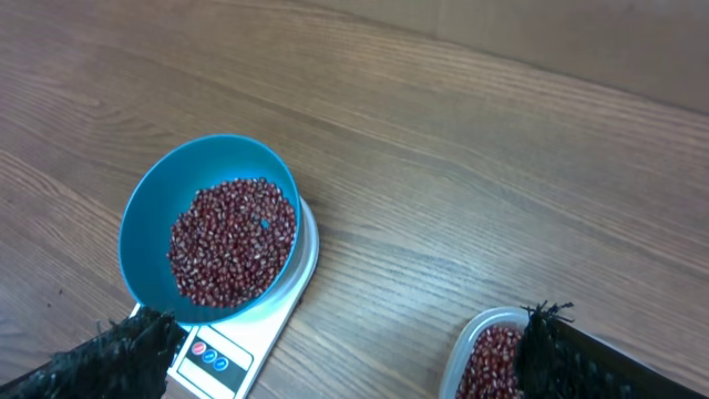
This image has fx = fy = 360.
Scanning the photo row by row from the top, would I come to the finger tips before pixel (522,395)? yes
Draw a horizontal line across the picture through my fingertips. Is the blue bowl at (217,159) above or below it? above
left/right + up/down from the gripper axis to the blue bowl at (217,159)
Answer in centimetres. left 13.4 centimetres, down 4.1 centimetres
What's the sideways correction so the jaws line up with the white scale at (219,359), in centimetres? left 12.9 centimetres
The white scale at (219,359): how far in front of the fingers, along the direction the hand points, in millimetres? roughly 179 millimetres
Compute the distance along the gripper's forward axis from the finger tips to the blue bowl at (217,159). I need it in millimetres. roughly 266 millimetres
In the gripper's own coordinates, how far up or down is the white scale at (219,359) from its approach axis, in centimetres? down 21.8 centimetres
